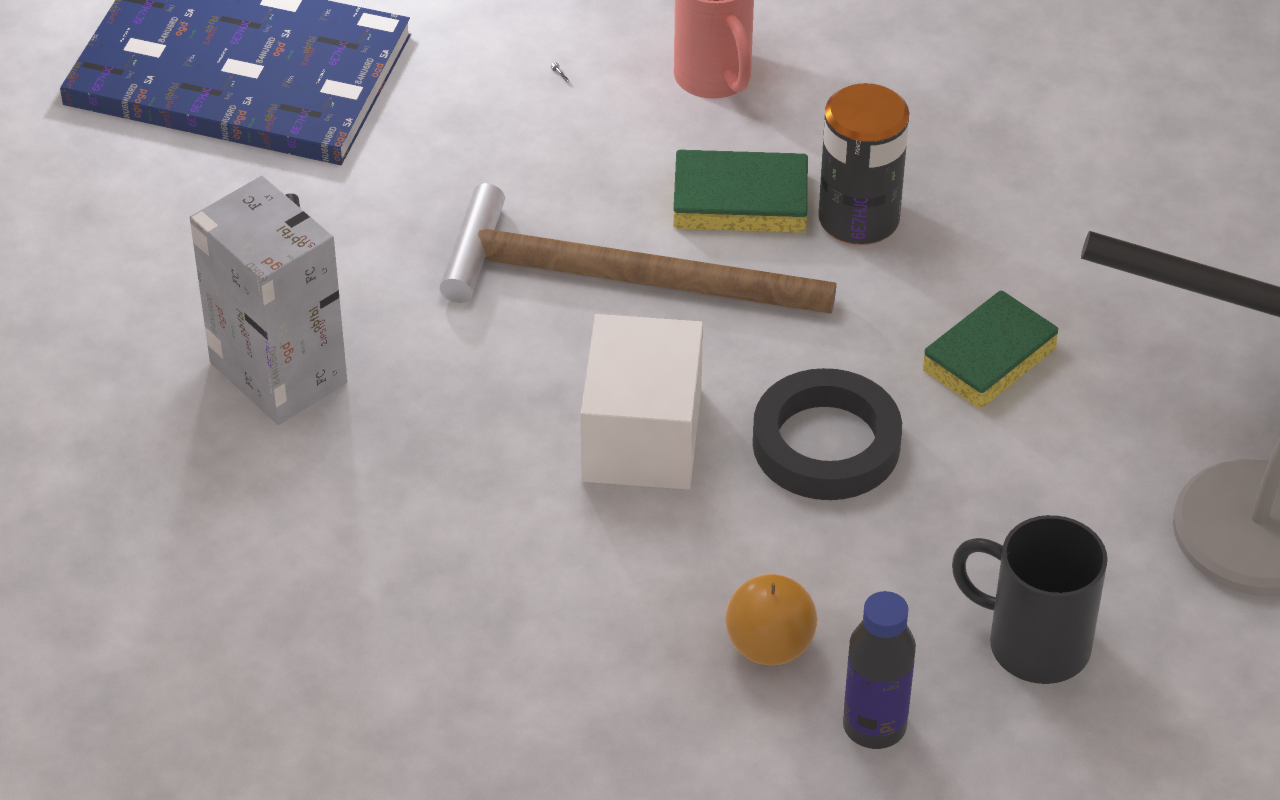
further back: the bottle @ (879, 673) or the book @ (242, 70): The book.
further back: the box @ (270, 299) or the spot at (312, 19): The spot at (312, 19).
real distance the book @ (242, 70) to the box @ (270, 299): 40 cm.
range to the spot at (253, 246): 234 cm.
